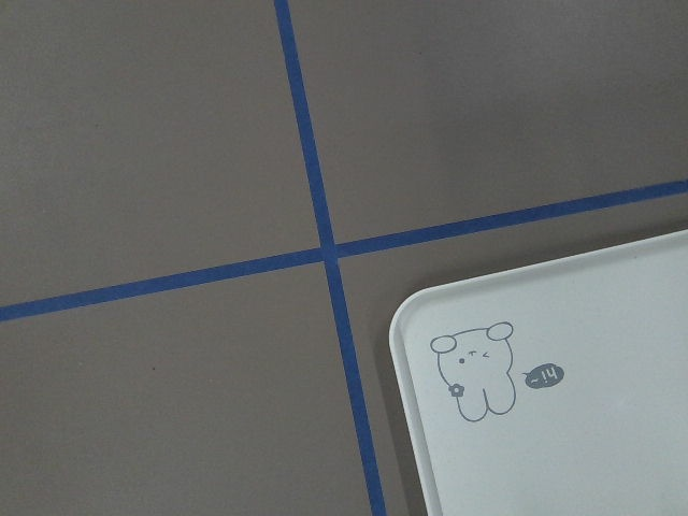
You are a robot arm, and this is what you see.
> In the actual world, the surface at <386, 464> is how far from the surface at <591, 407>, in centimeters?
approx 15.0 centimeters
> What's the camera's distance to the surface at <182, 255>, in centimeters?
About 34.8 centimeters.
> how far between the surface at <119, 348> and the surface at <182, 255>
Use centimeters.
Best guess: 7.6 centimeters.
> Along the viewing direction, how far away is the surface at <119, 348>, in centimeters?
I'd estimate 34.2 centimeters.
> What depth would a depth sensor at the camera report for the surface at <585, 330>, in centimeters?
Roughly 35.5 centimeters from the viewpoint.
> i need the depth for the surface at <230, 214>
Use centimeters.
It's 35.1 centimeters away.
